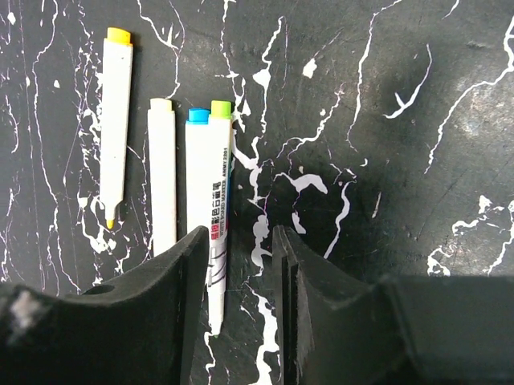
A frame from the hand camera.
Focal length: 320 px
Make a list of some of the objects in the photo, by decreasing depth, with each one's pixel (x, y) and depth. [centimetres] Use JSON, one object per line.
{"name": "white marker with yellow cap", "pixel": [117, 59], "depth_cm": 15.5}
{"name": "white marker with yellow cap", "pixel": [161, 114], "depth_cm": 15.4}
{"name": "white marker with green cap", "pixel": [220, 123], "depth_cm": 14.1}

